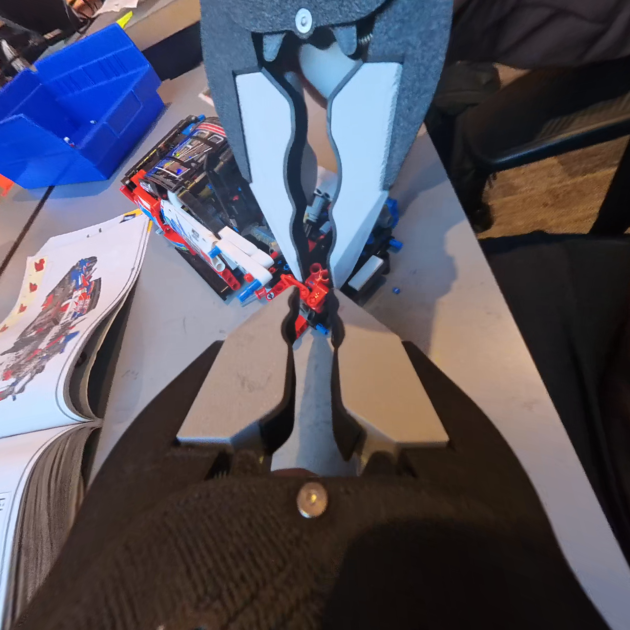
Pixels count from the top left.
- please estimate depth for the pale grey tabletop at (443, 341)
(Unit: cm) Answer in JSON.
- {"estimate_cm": 15.4}
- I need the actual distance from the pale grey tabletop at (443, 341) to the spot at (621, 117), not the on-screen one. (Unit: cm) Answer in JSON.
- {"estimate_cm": 19.2}
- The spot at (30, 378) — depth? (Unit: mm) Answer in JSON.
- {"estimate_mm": 202}
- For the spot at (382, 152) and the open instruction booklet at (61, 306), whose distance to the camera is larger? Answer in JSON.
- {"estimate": "open instruction booklet at (61, 306)"}
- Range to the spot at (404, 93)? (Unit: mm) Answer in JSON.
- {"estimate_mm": 94}
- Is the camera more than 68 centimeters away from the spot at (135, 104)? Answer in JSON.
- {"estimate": false}
